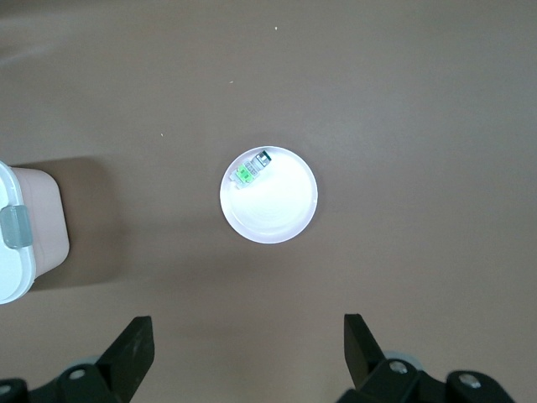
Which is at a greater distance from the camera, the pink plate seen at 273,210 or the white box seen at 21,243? The pink plate sits farther back.
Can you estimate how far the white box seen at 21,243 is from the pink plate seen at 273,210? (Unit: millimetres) Roughly 415 mm.
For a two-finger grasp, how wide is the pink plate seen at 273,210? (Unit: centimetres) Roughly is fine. About 19 cm across.
